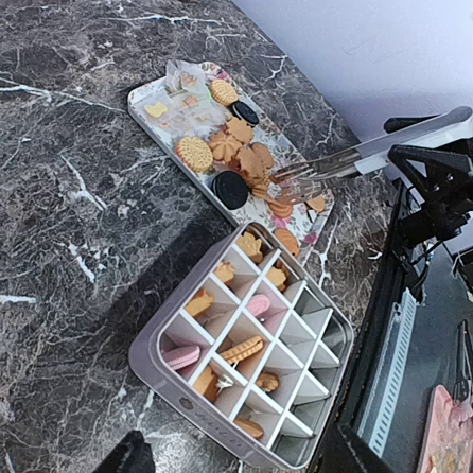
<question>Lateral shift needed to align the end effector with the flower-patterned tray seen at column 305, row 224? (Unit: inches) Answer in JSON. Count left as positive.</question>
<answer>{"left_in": -3.9}</answer>
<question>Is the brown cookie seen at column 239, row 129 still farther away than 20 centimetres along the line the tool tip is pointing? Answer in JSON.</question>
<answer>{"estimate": true}</answer>
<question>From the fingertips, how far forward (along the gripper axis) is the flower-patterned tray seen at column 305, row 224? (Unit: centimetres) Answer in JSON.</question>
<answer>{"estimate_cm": 41.3}</answer>
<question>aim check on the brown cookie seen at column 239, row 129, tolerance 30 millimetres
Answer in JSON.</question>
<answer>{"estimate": false}</answer>
